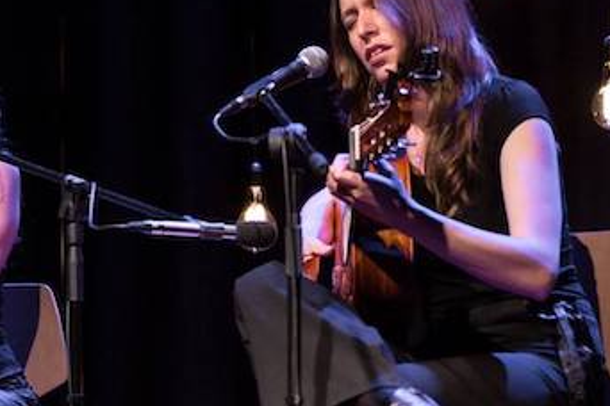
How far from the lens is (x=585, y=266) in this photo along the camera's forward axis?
7347 millimetres

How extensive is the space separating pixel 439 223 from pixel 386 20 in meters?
0.83

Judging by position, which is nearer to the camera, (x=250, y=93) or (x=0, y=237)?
(x=250, y=93)

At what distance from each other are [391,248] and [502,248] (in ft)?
1.42

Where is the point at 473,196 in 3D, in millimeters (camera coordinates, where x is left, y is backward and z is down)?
(-350, -6126, -13)

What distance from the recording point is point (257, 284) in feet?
17.8

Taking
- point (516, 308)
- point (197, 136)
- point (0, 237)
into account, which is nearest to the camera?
point (516, 308)

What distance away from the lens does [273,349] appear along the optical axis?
5.33 metres

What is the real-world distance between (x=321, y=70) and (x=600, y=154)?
131 inches

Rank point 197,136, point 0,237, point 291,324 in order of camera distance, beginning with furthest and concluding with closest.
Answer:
point 197,136 > point 0,237 > point 291,324

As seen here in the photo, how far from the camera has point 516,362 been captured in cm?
574

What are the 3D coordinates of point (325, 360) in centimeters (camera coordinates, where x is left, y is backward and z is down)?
(-4, -519, 28)

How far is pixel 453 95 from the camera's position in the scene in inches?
246

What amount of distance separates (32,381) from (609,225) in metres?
1.77

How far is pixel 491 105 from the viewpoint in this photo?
6195 millimetres

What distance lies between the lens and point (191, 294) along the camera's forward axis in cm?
969

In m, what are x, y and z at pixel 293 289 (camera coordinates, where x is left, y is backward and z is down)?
(0.02, -5.09, 0.15)

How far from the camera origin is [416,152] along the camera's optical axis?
6.27 meters

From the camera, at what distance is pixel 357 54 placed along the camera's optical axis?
6.49 meters

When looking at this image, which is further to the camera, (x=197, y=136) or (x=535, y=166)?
(x=197, y=136)

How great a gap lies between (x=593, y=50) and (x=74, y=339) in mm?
3268

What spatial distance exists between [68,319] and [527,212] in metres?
0.96

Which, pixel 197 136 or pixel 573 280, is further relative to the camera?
pixel 197 136
